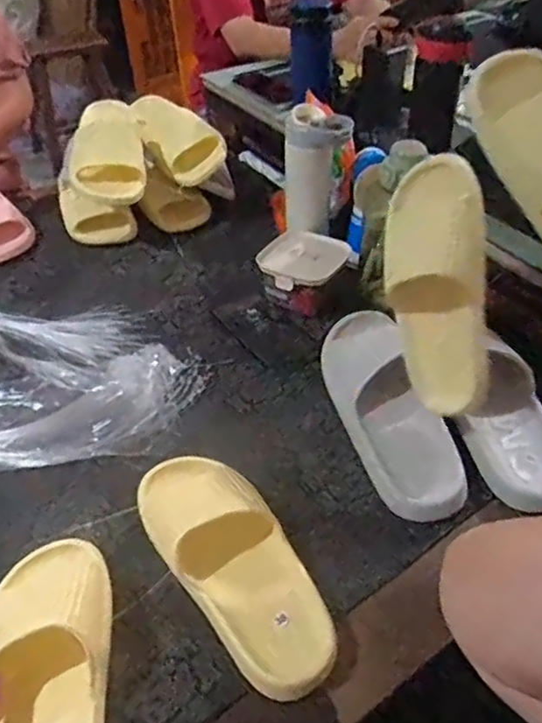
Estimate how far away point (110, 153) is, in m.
0.90
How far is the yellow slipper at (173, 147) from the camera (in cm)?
99.9
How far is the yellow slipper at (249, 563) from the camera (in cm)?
54.6
